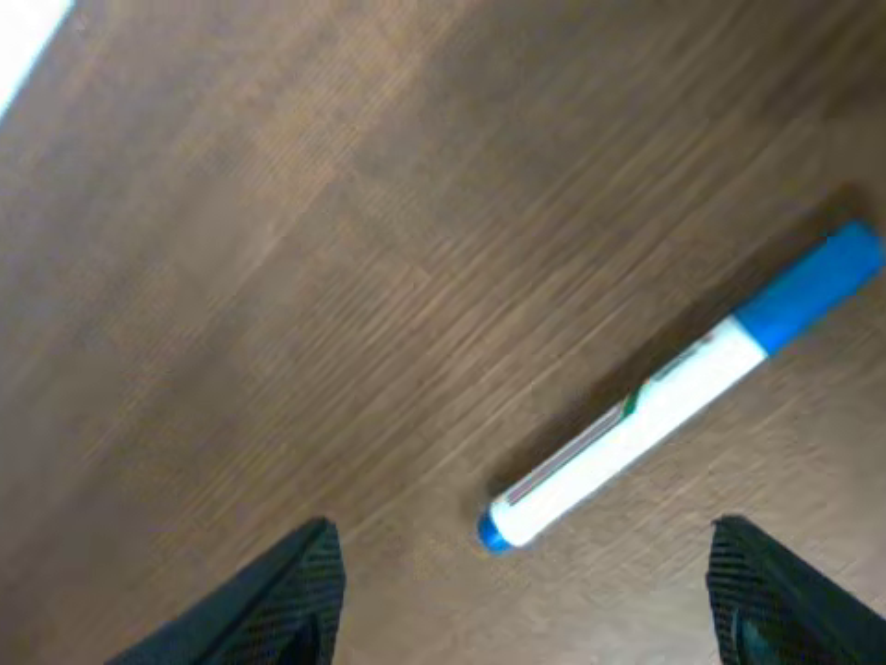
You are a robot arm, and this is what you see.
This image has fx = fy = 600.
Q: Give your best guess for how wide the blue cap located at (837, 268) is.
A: 1.4 cm
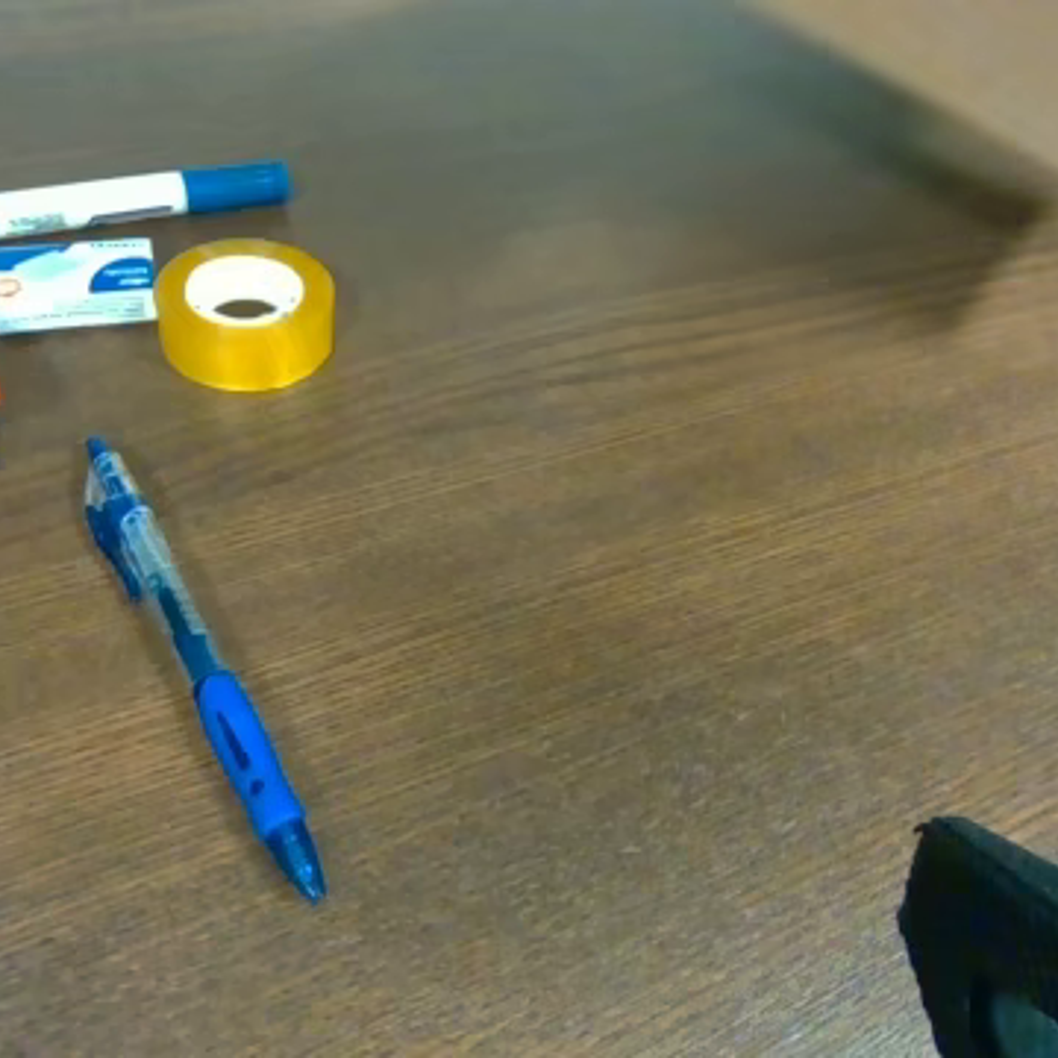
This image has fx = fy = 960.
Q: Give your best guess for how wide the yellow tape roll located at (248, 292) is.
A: 5.2 cm
